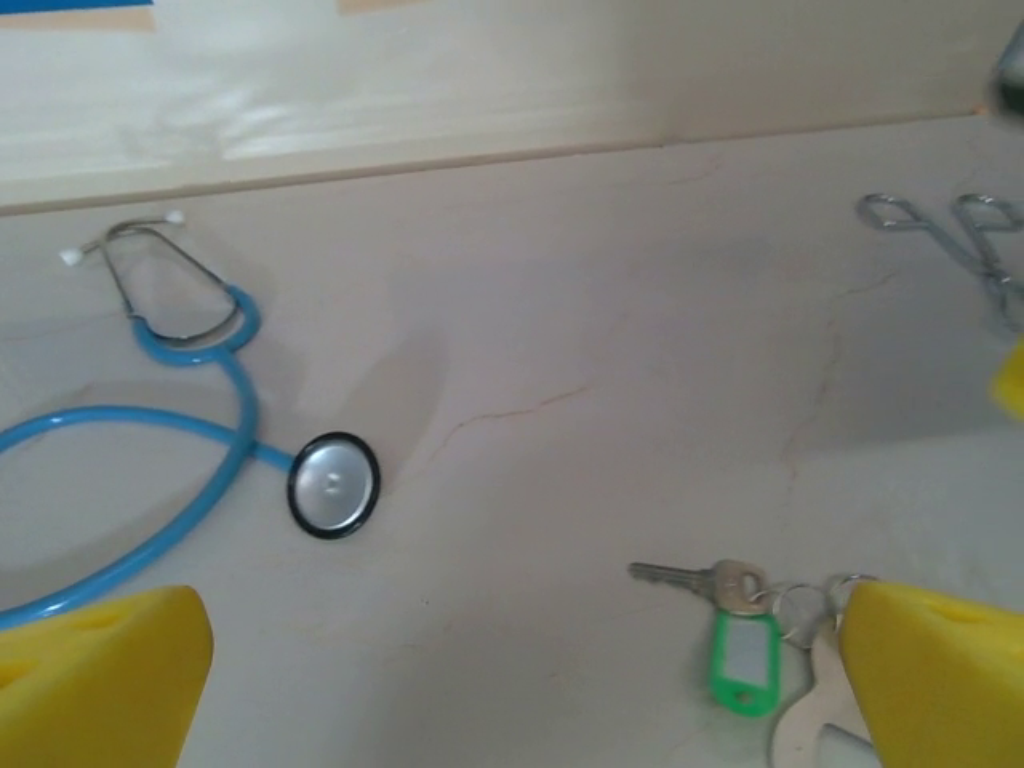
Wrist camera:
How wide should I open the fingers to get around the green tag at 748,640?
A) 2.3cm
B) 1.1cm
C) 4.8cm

A) 2.3cm

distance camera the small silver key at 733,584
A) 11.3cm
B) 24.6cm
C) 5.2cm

B) 24.6cm

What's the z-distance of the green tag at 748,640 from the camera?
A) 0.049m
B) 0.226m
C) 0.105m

B) 0.226m

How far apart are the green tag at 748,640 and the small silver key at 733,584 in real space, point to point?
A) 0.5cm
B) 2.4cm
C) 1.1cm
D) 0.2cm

B) 2.4cm

